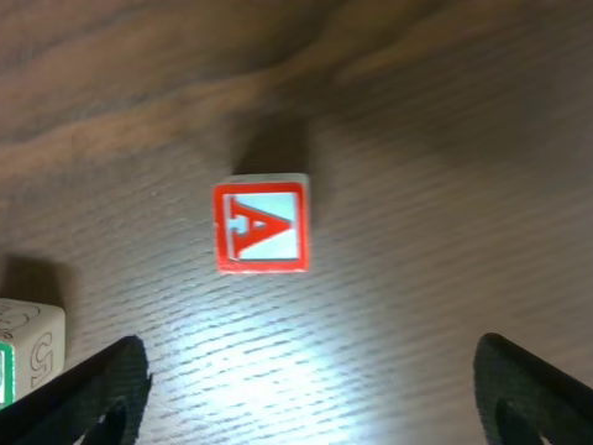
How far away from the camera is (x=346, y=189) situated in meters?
0.15

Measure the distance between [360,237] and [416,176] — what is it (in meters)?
0.03

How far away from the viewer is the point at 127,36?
0.15 metres

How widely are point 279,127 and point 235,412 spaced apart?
123 millimetres

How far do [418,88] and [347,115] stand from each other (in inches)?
1.08

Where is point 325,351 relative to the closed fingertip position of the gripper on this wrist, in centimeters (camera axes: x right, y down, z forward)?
(1.0, 2.0, 7.3)

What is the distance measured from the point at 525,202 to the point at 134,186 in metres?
0.15

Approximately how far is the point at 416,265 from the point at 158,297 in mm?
106

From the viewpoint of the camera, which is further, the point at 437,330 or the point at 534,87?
the point at 437,330

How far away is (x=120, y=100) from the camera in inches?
5.95

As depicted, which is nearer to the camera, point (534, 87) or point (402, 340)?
point (534, 87)

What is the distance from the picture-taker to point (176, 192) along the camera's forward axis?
0.516ft

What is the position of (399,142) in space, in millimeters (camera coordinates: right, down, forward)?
(39, -30, 150)

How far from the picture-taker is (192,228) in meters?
0.16

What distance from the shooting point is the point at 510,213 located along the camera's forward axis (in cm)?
15.3

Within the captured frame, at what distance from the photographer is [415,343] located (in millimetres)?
166

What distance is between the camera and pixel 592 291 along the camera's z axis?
0.16 metres

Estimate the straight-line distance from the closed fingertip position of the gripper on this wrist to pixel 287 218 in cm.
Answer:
4.8

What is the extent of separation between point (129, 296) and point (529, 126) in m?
0.17

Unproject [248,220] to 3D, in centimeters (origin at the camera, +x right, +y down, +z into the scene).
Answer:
(-1.5, -0.1, 12.7)

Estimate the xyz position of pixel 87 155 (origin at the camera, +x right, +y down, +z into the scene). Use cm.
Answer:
(-8.1, -2.6, 15.6)

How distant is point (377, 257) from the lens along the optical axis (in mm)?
159

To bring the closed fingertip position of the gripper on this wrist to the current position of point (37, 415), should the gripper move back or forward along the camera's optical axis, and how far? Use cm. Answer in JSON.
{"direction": "back", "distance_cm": 3.2}

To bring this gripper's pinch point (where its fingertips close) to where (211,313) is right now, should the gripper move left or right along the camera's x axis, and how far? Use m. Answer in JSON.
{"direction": "left", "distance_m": 0.037}
